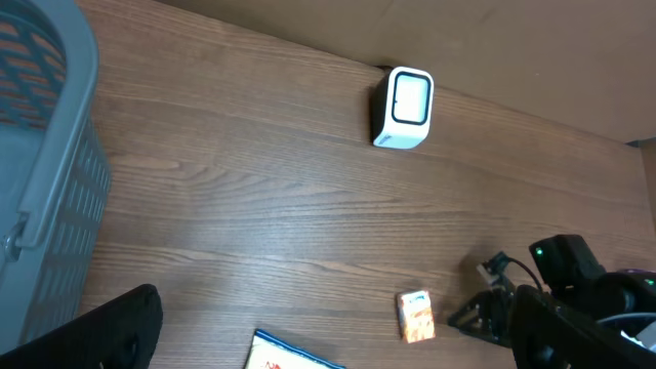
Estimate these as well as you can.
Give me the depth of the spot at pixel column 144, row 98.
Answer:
Approximately 47.8cm.
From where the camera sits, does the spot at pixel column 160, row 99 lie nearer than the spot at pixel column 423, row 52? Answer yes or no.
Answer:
Yes
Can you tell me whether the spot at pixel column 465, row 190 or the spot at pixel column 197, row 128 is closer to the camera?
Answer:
The spot at pixel column 197, row 128 is nearer the lens.
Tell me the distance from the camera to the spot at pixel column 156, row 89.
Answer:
It's 48.7cm away.
